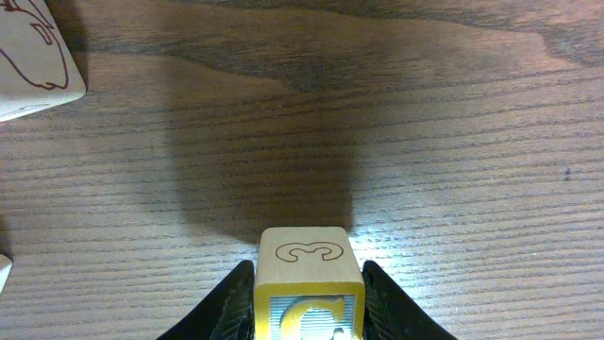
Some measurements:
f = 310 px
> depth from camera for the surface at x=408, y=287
I'd say 117 mm.
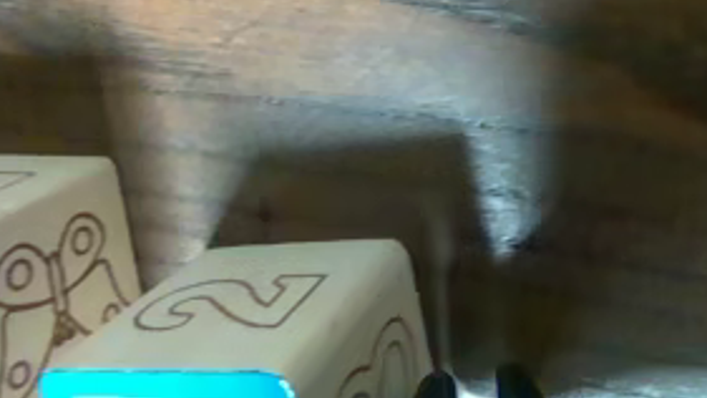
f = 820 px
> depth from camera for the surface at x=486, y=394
I'd say 103 mm.
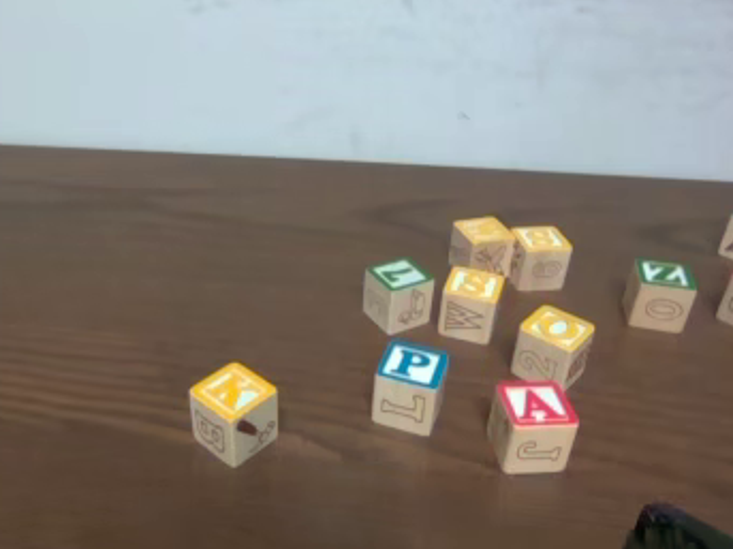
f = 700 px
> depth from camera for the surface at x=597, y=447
I'd say 340 mm.
